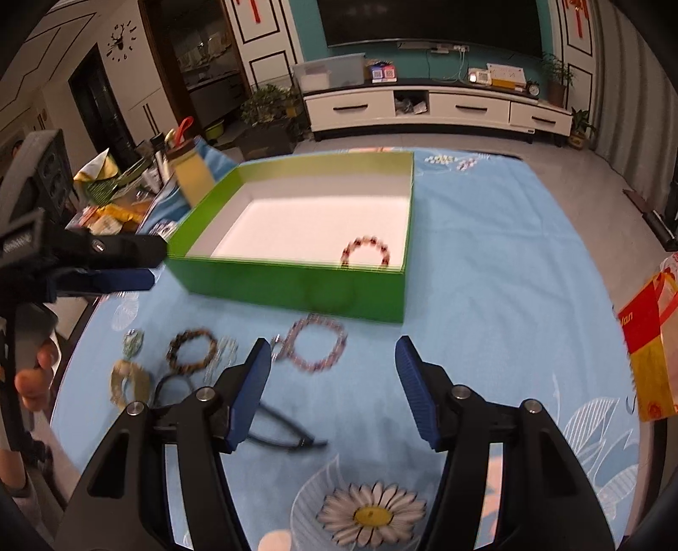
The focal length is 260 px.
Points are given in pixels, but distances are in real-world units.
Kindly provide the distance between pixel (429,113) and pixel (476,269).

168.3 cm

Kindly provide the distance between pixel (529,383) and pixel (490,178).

33.5 cm

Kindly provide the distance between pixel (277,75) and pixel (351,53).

59.7 cm

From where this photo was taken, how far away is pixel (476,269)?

24.8 cm

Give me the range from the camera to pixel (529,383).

16.0 cm

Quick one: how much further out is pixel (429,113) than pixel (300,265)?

123.8 cm

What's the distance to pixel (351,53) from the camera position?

138.5 cm

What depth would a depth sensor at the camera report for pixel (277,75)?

156.5 cm

